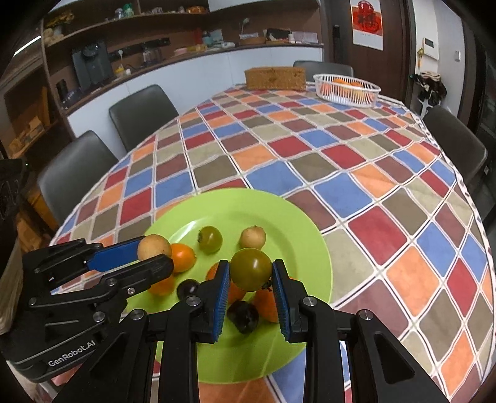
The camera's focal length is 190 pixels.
<question>Would a ruler show the green tomato at (209, 235) as wider than 10 mm?</question>
<answer>Yes.</answer>
<question>I need the actual distance from the green tomato at (209, 235) to the green plate at (240, 357), not the on-screen one.</question>
<answer>121 mm.</answer>
